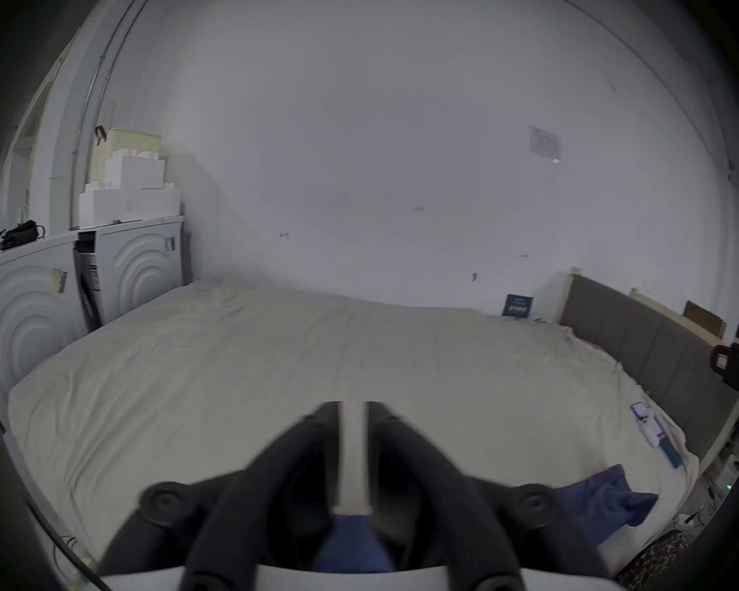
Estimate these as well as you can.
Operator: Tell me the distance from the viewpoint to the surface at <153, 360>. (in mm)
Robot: 465 mm
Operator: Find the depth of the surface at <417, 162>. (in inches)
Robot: 41.1 in
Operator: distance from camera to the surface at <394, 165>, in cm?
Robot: 105.3 cm
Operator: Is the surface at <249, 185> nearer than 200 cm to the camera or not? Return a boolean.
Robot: true
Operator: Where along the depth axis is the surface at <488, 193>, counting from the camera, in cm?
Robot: 106.7 cm
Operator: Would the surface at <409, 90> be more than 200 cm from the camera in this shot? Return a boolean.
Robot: false
